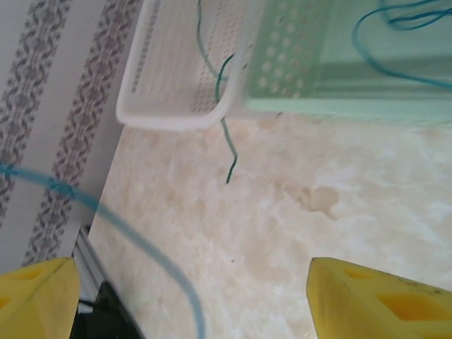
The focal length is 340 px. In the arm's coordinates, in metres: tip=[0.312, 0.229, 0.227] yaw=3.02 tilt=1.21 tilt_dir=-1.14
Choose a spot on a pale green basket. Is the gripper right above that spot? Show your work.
Pale green basket: at (320, 83)
Spot straight below the gripper: right of the picture
Error right in the picture ≈ -0.061 m
Error up in the picture ≈ 0.198 m
Picture right, in the arm's axes = (cos(yaw), sin(yaw)) = (cos(3.02), sin(3.02)) = (-0.993, 0.121)
Picture up, in the arm's axes = (-sin(yaw), cos(yaw)) = (-0.121, -0.993)
Move = error right × picture right + error up × picture up = -0.061 × (-0.993, 0.121) + 0.198 × (-0.121, -0.993) = (0.037, -0.204) m
Goal = tip + move = (0.312, 0.229) + (0.037, -0.204) = (0.349, 0.025) m
Length of the move = √(0.037² + (-0.204)²) = 0.207 m
Lined up (within 0.02 m)? 0.207 ≥ 0.02, so no
